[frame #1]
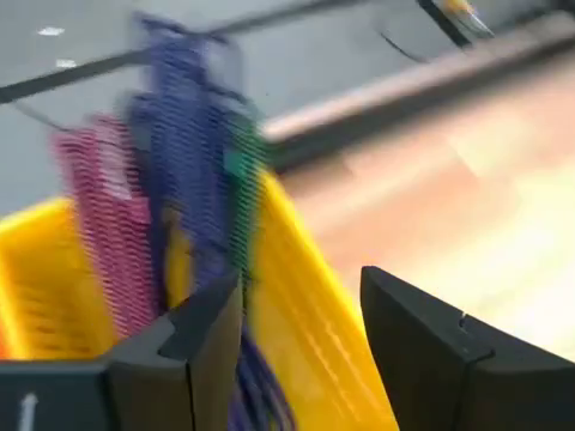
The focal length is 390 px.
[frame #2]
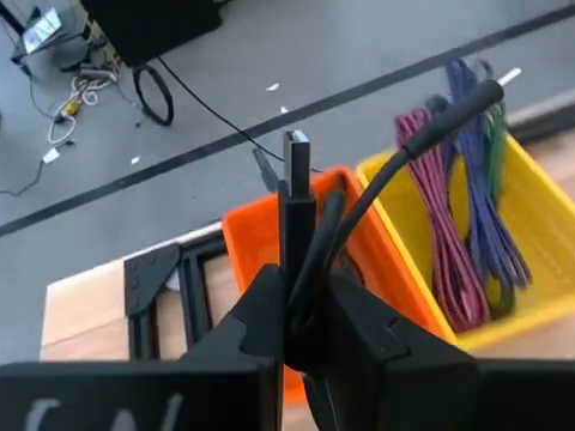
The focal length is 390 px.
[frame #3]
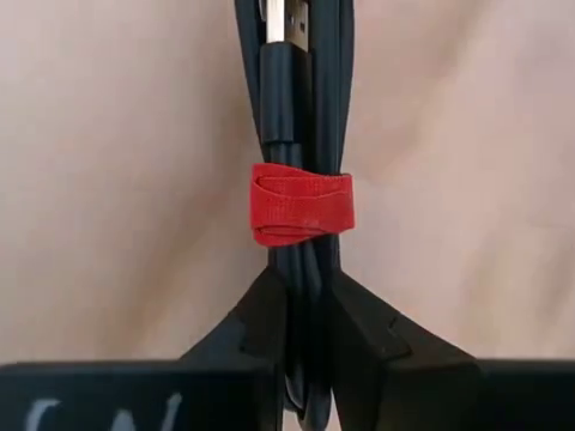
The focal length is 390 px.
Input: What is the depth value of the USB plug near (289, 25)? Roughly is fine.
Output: 89 millimeters
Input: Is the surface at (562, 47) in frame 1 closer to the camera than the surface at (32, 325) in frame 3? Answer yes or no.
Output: no
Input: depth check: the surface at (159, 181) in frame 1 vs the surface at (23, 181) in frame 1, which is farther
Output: the surface at (23, 181) in frame 1
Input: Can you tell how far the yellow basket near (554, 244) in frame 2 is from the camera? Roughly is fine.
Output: 283 millimeters
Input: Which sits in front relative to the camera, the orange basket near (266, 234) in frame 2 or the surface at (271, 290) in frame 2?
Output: the surface at (271, 290) in frame 2
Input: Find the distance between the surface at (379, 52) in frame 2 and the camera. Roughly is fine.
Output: 1730 millimeters
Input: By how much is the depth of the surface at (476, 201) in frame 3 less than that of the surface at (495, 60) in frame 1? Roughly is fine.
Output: 150 millimeters
